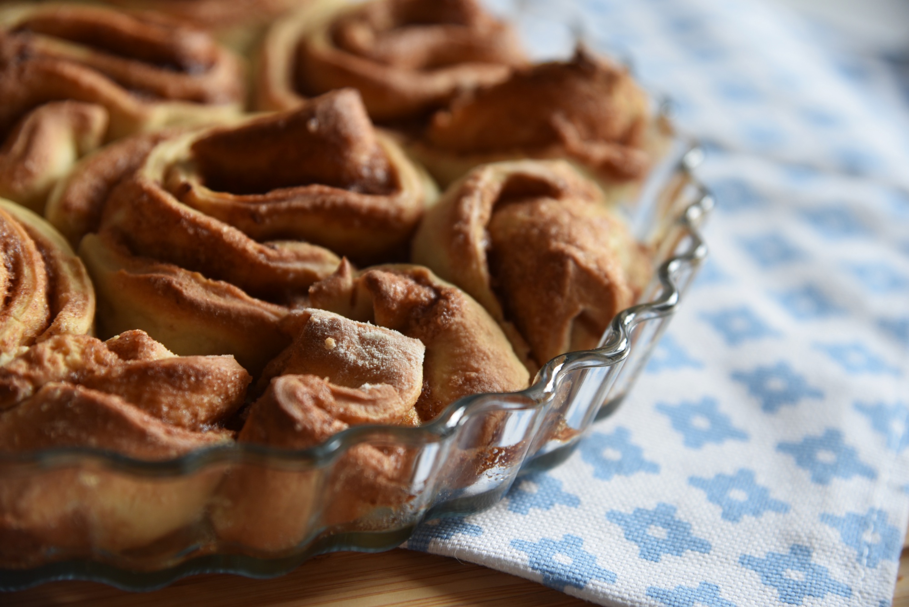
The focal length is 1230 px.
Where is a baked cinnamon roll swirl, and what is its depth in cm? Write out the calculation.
Location: (239, 223)
Edge pixels: (89, 267), (419, 169)
Size in pixels = √((419 - 89)² + (267 - 169)²) = 344 px
Real size ≈ 7.5 cm
Depth = focal length · real size / size in pixels = 1230 · 7.5 / 344 = 26.8 cm
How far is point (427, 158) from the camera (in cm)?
31.4
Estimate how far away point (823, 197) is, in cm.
39.2
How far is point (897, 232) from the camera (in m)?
0.379
